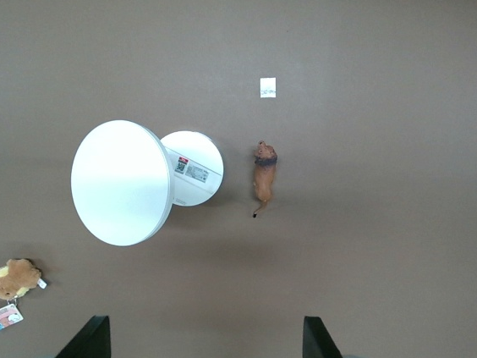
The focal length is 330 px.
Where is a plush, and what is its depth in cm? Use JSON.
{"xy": [18, 277], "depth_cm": 55.7}
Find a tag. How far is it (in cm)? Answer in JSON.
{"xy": [8, 315], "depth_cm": 60.0}
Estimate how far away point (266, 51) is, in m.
0.503
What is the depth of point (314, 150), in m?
0.533
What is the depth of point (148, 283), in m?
0.585
